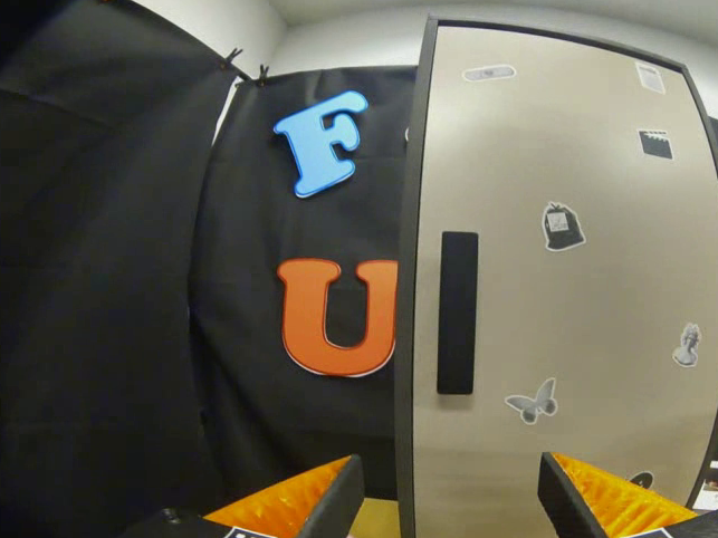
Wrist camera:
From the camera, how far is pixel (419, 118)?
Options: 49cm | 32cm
32cm
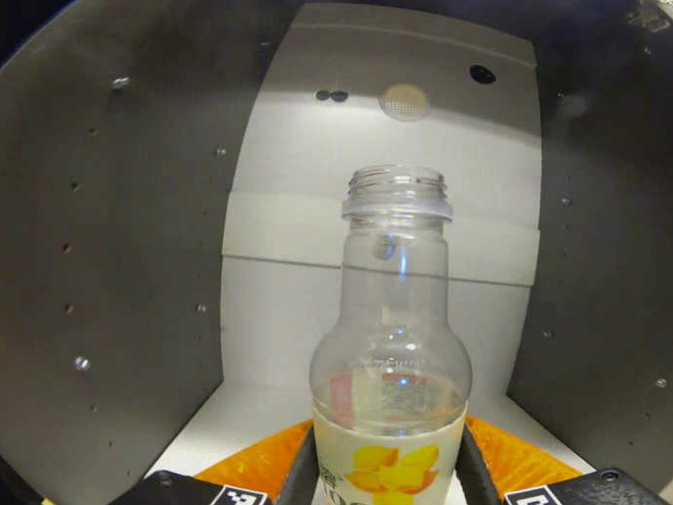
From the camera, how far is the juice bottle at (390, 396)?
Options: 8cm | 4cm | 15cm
8cm
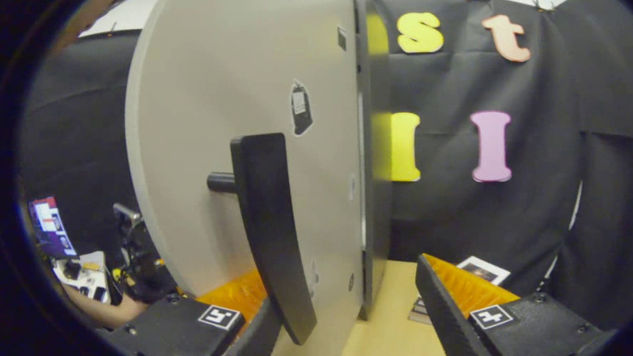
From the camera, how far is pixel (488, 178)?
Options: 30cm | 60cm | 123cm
60cm
